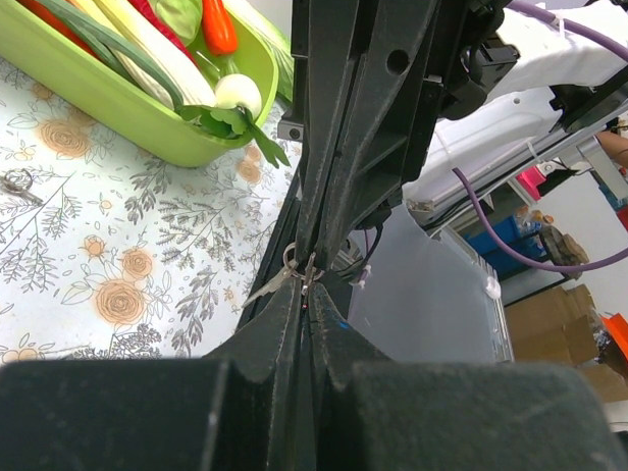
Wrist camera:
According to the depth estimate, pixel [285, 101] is 69.4 centimeters from the camera.
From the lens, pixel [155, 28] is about 44.0 centimeters away.
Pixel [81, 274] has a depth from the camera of 32.4 centimeters.
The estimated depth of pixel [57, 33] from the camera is 32.7 centimeters.
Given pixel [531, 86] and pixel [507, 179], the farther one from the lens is pixel [507, 179].
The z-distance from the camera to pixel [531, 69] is 33.0 centimeters.
